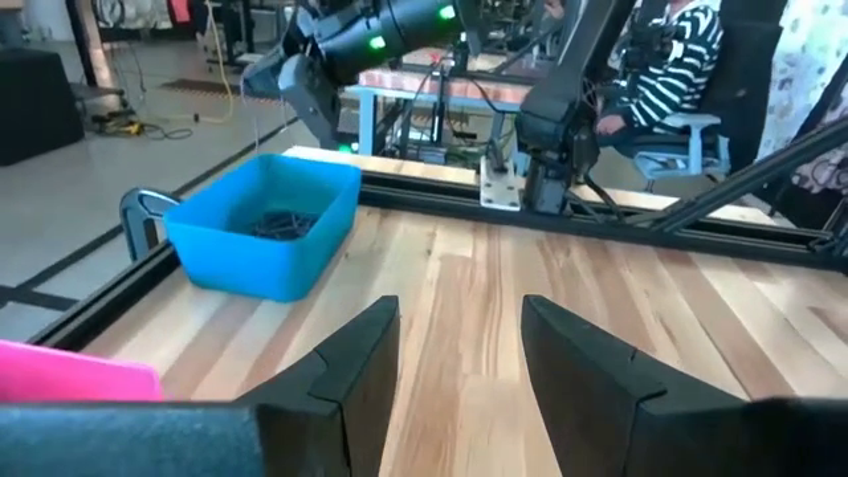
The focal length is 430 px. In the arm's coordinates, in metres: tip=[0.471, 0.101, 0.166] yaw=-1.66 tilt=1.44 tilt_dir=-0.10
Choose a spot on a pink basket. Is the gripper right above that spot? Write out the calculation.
Pink basket: pixel (45, 375)
Going straight down, the gripper lands: below the picture
Error right in the picture ≈ -0.206 m
Error up in the picture ≈ 0.079 m
Picture right, in the arm's axes = (cos(yaw), sin(yaw)) = (cos(-1.66), sin(-1.66)) = (-0.089, -0.996)
Picture up, in the arm's axes = (-sin(yaw), cos(yaw)) = (0.996, -0.089)
Move = error right × picture right + error up × picture up = -0.206 × (-0.089, -0.996) + 0.079 × (0.996, -0.089) = (0.097, 0.198) m
Target = tip + move = (0.471, 0.101) + (0.097, 0.198) = (0.568, 0.299) m
Distance to move = √(0.097² + 0.198²) = 0.220 m
Lined up (within 0.02 m)? 0.220 ≥ 0.02, so no
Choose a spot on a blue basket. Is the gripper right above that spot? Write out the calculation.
Blue basket: pixel (243, 264)
Going straight down, the gripper lands: below the picture
Error right in the picture ≈ -0.155 m
Error up in the picture ≈ 0.217 m
Picture right, in the arm's axes = (cos(yaw), sin(yaw)) = (cos(-1.66), sin(-1.66)) = (-0.089, -0.996)
Picture up, in the arm's axes = (-sin(yaw), cos(yaw)) = (0.996, -0.089)
Move = error right × picture right + error up × picture up = -0.155 × (-0.089, -0.996) + 0.217 × (0.996, -0.089) = (0.230, 0.135) m
Target = tip + move = (0.471, 0.101) + (0.230, 0.135) = (0.701, 0.236) m
Distance to move = √(0.230² + 0.135²) = 0.267 m
Lined up (within 0.02 m)? 0.267 ≥ 0.02, so no
